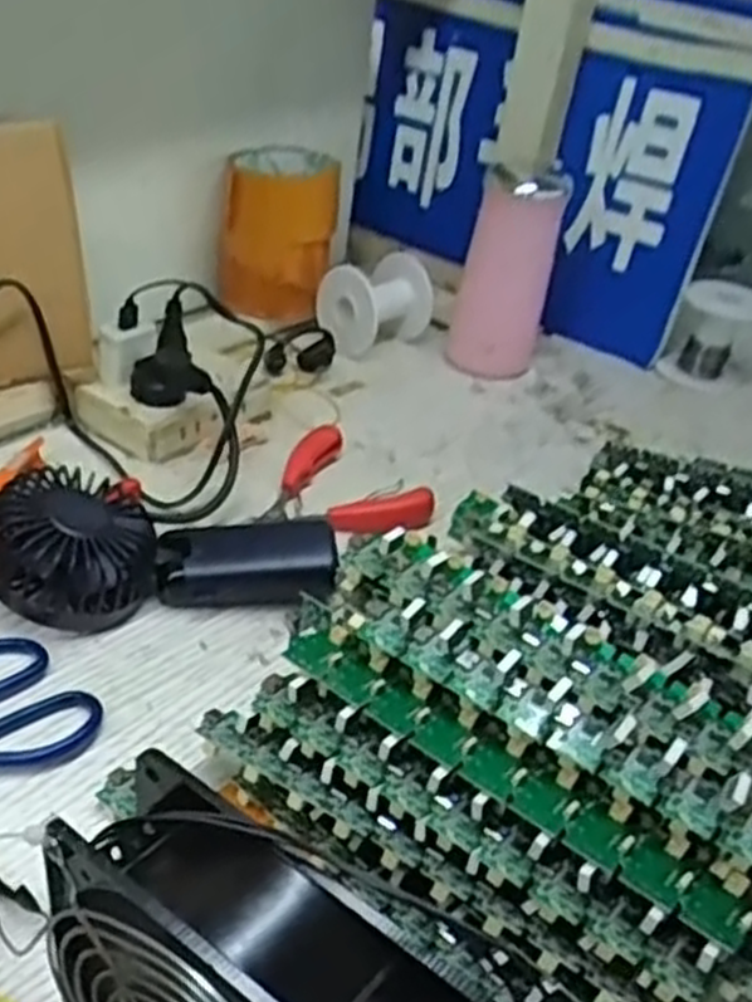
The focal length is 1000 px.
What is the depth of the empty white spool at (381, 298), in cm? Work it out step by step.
Edge pixels: (316, 304), (433, 304)
Actual size: about 9.1 cm
Apparent size = 433 - 316 = 117 px
Distance from the camera = focal length * actual size / apparent size = 1000 * 9.1 / 117 = 77.8 cm
